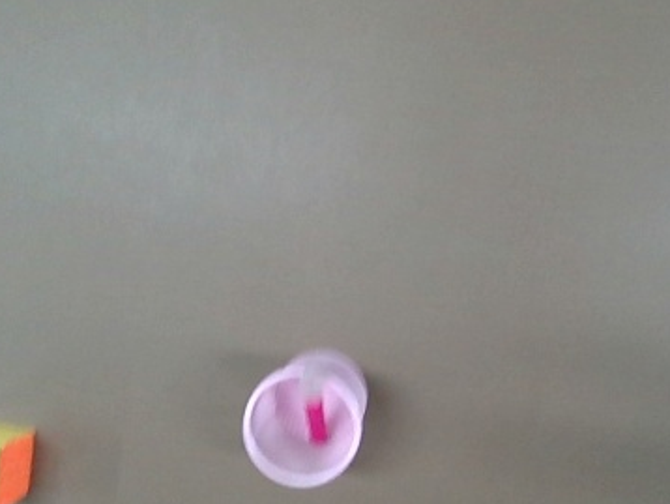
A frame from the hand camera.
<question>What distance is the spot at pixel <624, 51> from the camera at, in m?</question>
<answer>I'd say 0.608 metres.</answer>
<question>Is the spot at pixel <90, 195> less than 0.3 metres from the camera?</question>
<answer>No</answer>
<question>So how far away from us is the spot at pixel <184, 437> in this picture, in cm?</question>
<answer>It's 66.3 centimetres away.</answer>
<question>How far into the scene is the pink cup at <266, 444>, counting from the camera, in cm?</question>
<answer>58.2 centimetres from the camera.</answer>
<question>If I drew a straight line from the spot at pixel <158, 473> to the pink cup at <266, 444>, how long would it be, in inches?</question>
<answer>roughly 5.6 inches</answer>
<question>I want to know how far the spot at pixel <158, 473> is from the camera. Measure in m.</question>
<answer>About 0.666 metres.</answer>
